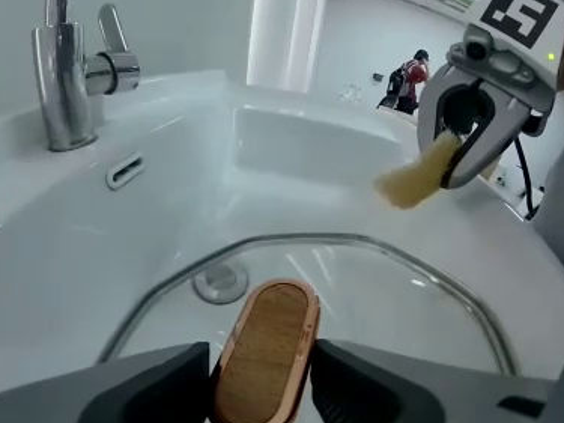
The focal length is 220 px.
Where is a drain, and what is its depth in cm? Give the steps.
Location: (217, 285)
Edges: (196, 292), (249, 274)
Span in the image = √((249 − 196)² + (292 − 274)²) = 56 px
True span ≈ 6.5 cm
Depth = focal length × true span / span in the image = 220 × 6.5 / 56 = 25.5 cm
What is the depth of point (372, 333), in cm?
22.0
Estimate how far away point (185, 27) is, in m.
0.492
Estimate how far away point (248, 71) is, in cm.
112.0
